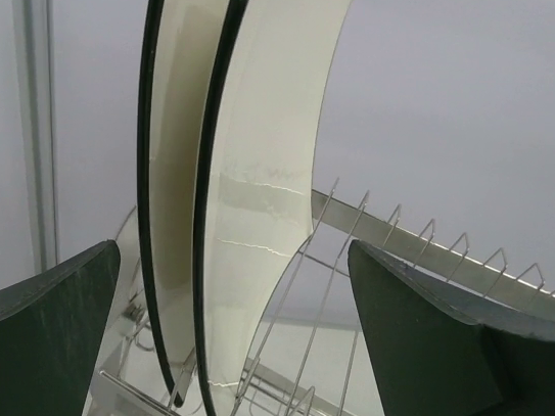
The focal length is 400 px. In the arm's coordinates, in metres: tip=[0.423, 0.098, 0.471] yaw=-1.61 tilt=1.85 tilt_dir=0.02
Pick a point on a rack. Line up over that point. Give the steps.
Rack: pixel (418, 243)
Spot straight below the gripper: (223, 282)
Gap right in the picture ≈ 0.194 m
Gap up in the picture ≈ 0.168 m
Picture right, in the arm's axes = (cos(yaw), sin(yaw)) = (cos(-1.61), sin(-1.61)) = (-0.039, -0.999)
Picture up, in the arm's axes = (-sin(yaw), cos(yaw)) = (0.999, -0.039)
Move = gap right * picture right + gap up * picture up = 0.194 * (-0.039, -0.999) + 0.168 * (0.999, -0.039) = (0.160, -0.200) m
Goal = tip + move = (0.423, 0.098) + (0.160, -0.200) = (0.583, -0.102) m
Length of the move = sqrt(0.160^2 + (-0.200)^2) = 0.256 m
Lined up before moving (within 0.02 m)? 0.256 >= 0.02, so no
